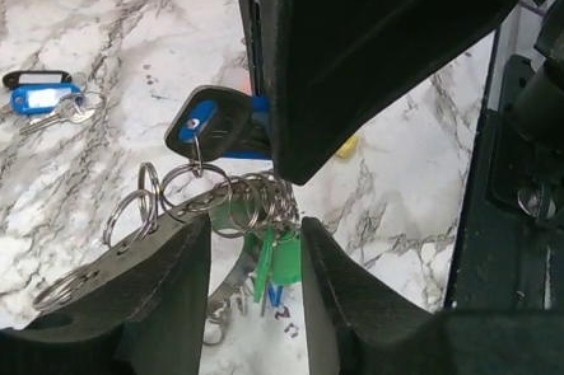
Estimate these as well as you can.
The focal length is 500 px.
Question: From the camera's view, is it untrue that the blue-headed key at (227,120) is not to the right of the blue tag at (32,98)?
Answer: yes

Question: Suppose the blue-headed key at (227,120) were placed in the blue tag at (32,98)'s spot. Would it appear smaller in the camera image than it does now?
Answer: yes

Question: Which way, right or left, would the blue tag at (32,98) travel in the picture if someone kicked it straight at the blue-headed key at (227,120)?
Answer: right

